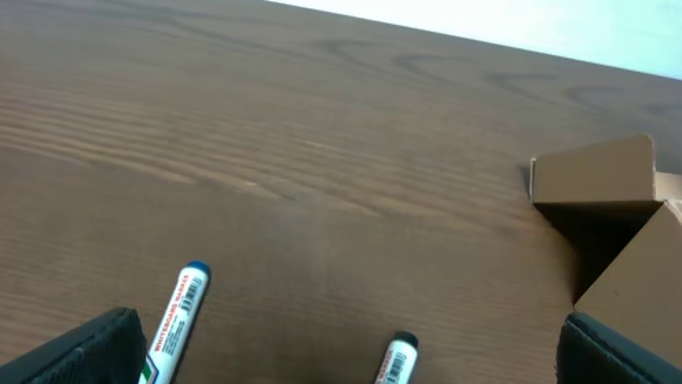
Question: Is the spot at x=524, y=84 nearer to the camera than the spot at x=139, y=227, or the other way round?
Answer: the spot at x=139, y=227

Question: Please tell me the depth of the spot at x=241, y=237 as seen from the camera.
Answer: about 29.3 centimetres

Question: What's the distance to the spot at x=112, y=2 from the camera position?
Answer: about 50.0 centimetres

